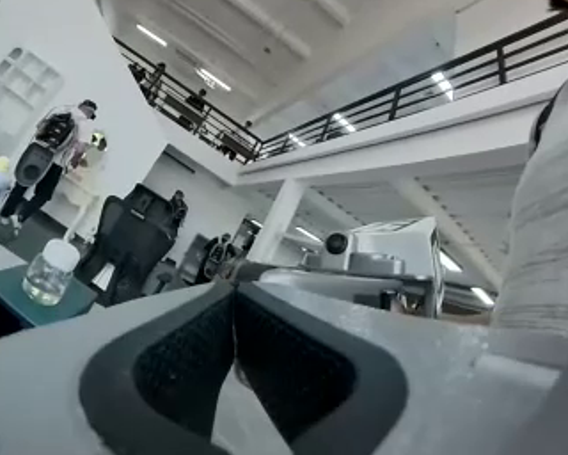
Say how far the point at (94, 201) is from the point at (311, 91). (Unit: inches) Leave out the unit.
175.2
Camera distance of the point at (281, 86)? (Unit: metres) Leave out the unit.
5.860
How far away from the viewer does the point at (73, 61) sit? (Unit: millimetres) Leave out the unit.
2584
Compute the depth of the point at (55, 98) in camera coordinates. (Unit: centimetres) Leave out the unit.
260.3
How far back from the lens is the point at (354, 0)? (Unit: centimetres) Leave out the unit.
363.8
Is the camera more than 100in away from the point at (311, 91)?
yes
